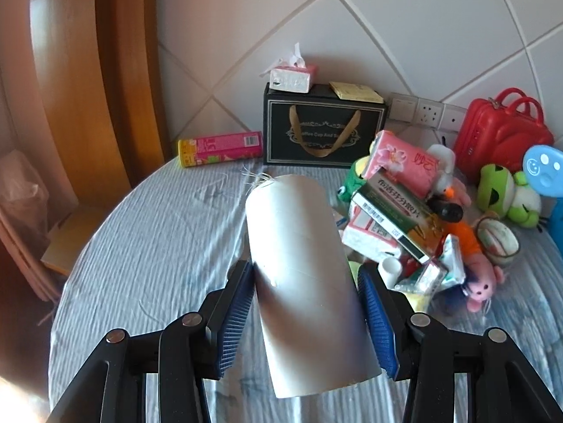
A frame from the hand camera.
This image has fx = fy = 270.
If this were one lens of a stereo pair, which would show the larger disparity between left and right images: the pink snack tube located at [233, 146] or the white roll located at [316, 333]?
the white roll

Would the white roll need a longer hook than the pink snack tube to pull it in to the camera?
no

